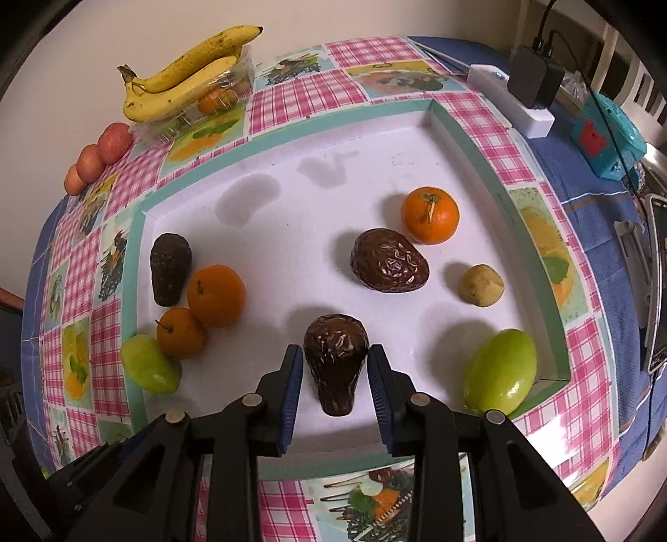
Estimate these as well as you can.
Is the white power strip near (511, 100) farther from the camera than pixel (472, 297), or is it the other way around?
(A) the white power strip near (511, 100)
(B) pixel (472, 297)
A
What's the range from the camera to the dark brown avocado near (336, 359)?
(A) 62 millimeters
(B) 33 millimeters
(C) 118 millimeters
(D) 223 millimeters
C
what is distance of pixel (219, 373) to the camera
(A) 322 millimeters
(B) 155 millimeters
B
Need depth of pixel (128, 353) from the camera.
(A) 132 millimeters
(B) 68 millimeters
A
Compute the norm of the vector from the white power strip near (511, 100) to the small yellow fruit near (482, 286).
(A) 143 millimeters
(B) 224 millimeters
B
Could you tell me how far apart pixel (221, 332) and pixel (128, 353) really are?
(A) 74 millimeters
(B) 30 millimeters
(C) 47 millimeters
A
